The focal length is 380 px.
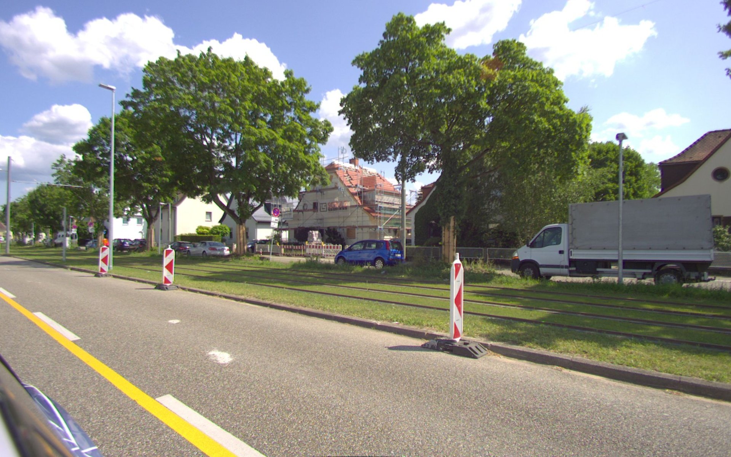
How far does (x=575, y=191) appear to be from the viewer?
68.0 feet

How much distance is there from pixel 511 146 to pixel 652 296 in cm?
772

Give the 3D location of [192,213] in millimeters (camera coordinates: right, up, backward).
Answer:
(-27478, 2261, -62212)

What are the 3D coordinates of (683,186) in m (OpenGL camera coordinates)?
(18.67, 2.32, -21.90)

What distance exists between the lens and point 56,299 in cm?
909

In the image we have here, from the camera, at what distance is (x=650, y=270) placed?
11798 millimetres

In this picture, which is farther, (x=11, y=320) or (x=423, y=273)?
(x=423, y=273)

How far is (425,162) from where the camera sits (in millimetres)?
21434

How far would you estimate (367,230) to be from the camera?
123 ft

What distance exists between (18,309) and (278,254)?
29168 millimetres

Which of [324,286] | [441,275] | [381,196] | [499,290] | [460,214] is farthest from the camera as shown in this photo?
[381,196]

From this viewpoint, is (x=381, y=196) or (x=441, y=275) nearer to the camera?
(x=441, y=275)

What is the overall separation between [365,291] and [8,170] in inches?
1881

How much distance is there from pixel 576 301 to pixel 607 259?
4.11m

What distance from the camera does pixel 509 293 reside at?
1075 centimetres

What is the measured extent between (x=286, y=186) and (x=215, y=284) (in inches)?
703

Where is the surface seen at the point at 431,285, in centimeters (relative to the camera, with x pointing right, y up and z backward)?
(247, -193, -1304)

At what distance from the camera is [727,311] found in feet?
26.6

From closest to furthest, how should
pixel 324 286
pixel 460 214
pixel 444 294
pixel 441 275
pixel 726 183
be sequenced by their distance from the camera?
pixel 444 294 < pixel 324 286 < pixel 441 275 < pixel 460 214 < pixel 726 183

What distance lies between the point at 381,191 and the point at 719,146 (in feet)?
77.8

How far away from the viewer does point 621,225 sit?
12316mm

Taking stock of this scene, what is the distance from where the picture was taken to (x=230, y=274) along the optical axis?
1710cm

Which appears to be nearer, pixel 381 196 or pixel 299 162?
pixel 299 162
